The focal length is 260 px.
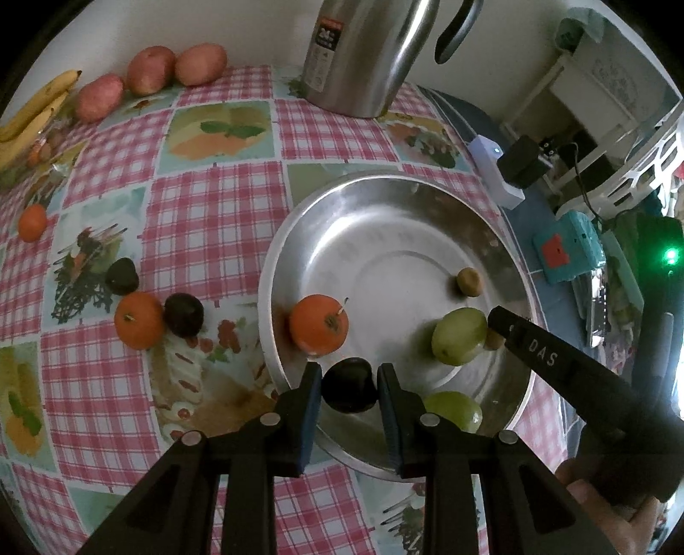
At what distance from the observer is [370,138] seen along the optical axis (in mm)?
248

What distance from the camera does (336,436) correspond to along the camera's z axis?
0.129 meters

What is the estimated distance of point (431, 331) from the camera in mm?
197

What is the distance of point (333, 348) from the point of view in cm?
14.9

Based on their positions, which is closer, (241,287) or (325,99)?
(241,287)

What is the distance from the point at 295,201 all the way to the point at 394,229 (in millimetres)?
85

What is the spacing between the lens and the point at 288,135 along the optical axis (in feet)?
0.713

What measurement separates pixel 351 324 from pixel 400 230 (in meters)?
0.094

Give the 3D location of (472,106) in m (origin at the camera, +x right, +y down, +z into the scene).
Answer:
(0.268, -0.414, 0.397)

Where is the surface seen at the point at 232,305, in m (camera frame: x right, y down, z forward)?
(-0.074, 0.004, 0.161)

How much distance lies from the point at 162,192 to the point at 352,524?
11.57 inches

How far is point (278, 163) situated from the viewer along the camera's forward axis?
205 mm

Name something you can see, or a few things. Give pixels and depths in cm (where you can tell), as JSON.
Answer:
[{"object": "small tan fruit", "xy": [469, 281], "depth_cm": 20.1}, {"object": "steel jug", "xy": [364, 56]}, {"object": "small orange", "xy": [32, 222]}, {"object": "steel plate", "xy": [274, 273], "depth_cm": 14.3}, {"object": "dark round fruit", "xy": [349, 395], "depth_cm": 10.9}]

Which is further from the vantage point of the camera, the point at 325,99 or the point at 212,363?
the point at 325,99

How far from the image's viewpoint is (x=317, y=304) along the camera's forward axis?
0.485 ft

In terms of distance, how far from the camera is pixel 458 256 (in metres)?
0.226

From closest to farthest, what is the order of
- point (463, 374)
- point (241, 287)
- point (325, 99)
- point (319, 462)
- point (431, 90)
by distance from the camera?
point (319, 462)
point (241, 287)
point (463, 374)
point (325, 99)
point (431, 90)

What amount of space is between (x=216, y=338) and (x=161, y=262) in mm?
72
